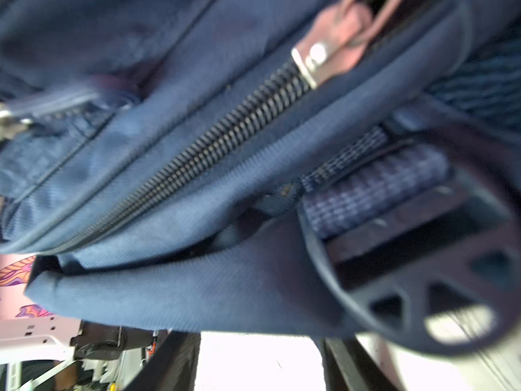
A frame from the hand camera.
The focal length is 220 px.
vertical TCP jog to the small metal zip puller near (1,118) in wrist frame	up by 7.7 cm
L/R offset from the fingertips to the small metal zip puller near (1,118)	left by 6.7 cm
the small metal zip puller near (1,118) range from camera	5.9 cm
